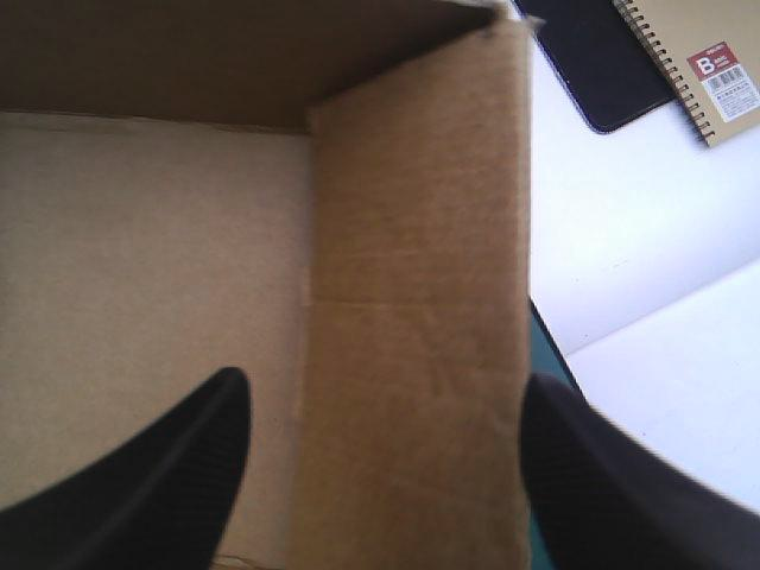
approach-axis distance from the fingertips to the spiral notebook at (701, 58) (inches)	11.5
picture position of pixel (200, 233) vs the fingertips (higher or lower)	higher
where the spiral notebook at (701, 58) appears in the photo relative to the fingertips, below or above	above
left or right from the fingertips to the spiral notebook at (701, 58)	right
